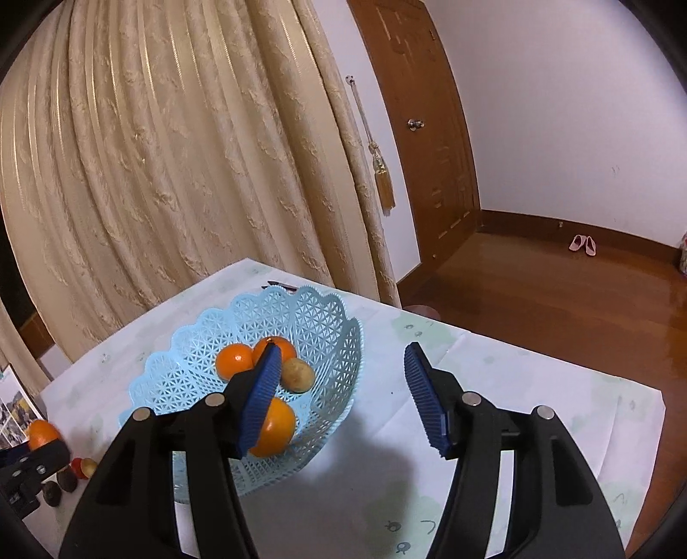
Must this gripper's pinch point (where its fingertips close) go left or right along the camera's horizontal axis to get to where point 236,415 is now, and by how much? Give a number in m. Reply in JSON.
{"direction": "left", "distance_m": 0.034}

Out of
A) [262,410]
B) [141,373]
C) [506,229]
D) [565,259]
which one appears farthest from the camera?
[506,229]

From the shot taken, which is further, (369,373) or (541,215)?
(541,215)

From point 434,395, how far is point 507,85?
2.236m

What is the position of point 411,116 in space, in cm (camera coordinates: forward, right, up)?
(124.1, 39.9, 93.2)

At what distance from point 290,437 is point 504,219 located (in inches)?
91.17

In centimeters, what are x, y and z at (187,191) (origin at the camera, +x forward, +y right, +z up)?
(63.8, -44.2, 26.0)

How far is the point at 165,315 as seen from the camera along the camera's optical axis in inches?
16.08

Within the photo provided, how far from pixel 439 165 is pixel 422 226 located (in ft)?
1.472

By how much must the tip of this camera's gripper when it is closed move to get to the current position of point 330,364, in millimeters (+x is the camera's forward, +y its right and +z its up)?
(67, -9, -27)

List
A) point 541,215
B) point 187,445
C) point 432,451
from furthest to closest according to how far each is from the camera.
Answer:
point 541,215 → point 432,451 → point 187,445

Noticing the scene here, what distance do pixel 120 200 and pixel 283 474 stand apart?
78.2 cm

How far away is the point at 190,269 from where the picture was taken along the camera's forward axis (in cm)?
61.6

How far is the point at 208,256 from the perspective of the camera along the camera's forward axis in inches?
27.30

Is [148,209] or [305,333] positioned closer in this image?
[305,333]

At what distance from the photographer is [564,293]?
1.118 meters

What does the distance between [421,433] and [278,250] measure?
0.746m

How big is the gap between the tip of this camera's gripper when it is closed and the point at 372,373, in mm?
81

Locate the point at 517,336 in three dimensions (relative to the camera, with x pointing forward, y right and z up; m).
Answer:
(1.028, 0.833, -0.255)

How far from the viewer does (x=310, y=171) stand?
0.804m

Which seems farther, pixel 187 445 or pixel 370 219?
pixel 370 219

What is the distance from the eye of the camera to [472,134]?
5.568 ft

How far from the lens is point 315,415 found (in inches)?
6.74

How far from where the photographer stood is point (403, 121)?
1203mm

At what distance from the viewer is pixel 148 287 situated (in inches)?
21.14

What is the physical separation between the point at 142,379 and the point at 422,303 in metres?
1.426

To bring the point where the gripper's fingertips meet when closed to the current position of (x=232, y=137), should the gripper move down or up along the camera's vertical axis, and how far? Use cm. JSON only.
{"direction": "up", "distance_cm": 44.1}
